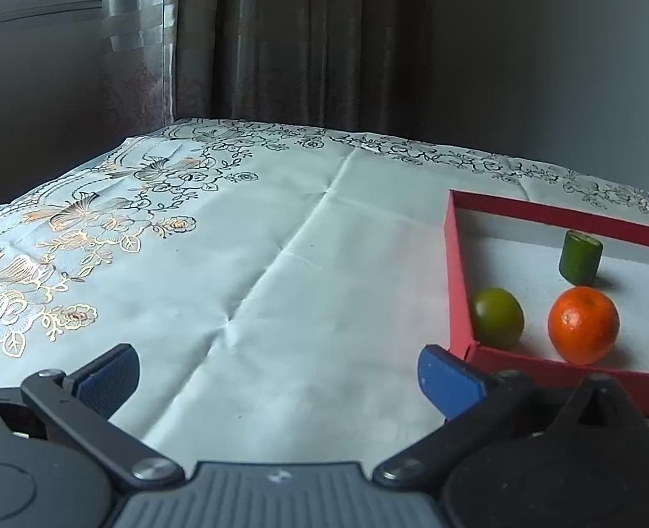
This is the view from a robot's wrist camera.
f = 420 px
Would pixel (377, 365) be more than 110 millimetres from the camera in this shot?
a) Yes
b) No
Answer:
a)
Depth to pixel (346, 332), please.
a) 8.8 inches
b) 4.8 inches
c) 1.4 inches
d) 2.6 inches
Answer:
a)
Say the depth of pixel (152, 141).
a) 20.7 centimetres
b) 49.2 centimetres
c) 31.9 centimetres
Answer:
b)
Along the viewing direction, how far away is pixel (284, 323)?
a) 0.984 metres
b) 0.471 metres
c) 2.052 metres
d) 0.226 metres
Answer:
d)
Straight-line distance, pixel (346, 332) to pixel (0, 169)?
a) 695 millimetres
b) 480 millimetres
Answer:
a)
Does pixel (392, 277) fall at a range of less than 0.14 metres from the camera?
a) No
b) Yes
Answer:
a)
